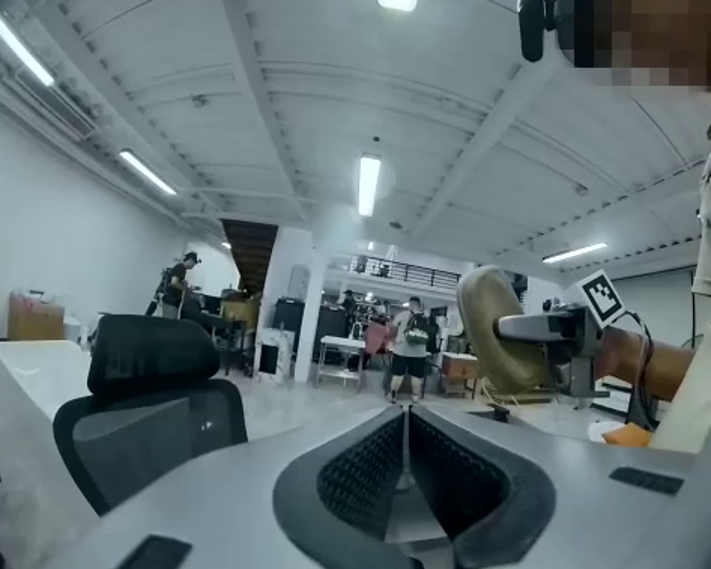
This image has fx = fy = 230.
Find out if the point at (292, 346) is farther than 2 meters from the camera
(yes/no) Yes
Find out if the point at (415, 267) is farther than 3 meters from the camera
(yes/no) Yes
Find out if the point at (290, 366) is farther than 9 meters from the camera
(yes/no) No
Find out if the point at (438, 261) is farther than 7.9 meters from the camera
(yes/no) No
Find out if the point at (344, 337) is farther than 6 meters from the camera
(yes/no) No
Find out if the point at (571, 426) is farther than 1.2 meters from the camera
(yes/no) Yes
